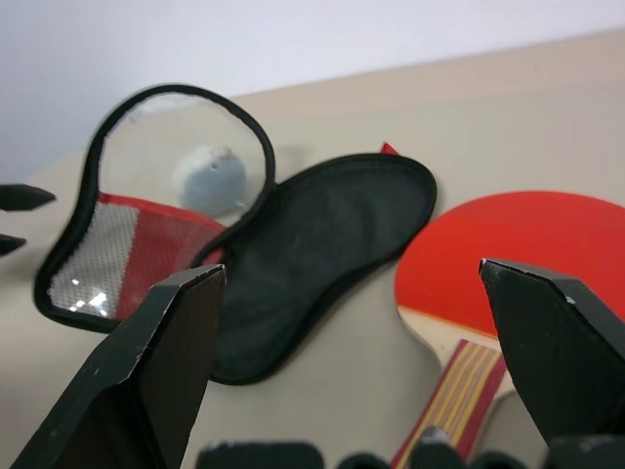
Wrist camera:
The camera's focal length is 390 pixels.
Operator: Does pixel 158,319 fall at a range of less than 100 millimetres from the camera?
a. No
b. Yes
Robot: b. Yes
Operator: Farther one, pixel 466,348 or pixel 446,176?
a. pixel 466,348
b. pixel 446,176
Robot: b. pixel 446,176
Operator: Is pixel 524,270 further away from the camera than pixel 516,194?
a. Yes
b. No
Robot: b. No
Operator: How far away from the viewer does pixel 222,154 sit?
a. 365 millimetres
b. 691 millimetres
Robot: a. 365 millimetres
